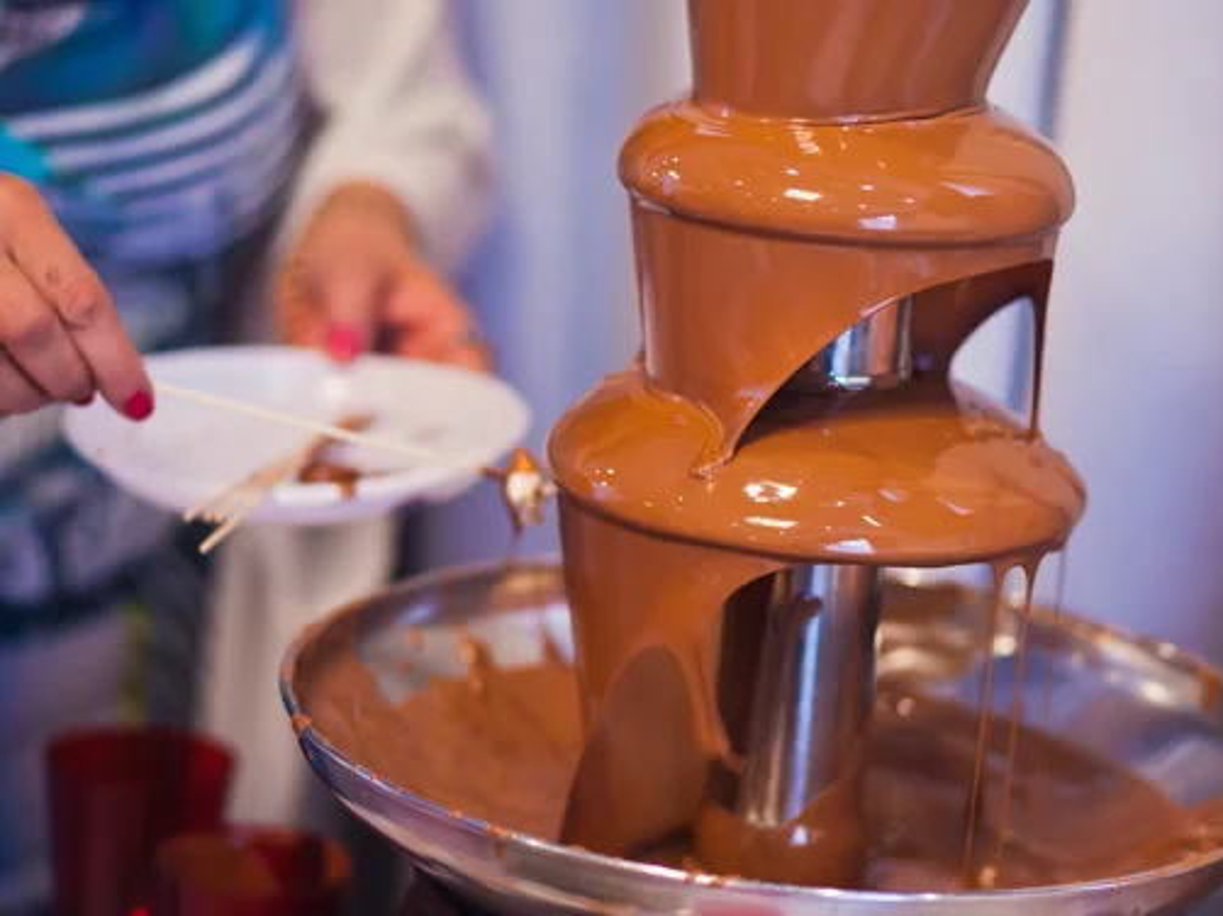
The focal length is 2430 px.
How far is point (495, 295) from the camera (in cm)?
135.1
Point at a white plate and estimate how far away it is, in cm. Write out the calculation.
Location: (317, 395)
Opposite edges: (69, 439), (527, 425)
Size in pixels = sqrt((527 - 69)**2 + (439 - 425)**2) = 458 px
Physical size ~ 18.8 cm
Depth = focal length * physical size / size in pixels = 2430 * 18.8 / 458 = 99.7 cm
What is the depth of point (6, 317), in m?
0.795
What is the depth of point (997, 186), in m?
0.723
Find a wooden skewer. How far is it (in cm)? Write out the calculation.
Location: (325, 429)
Opposite edges: (154, 386), (505, 476)
Size in pixels = sqrt((505 - 154)**2 + (476 - 386)**2) = 362 px
Physical size ~ 12.6 cm
Depth = focal length * physical size / size in pixels = 2430 * 12.6 / 362 = 84.6 cm
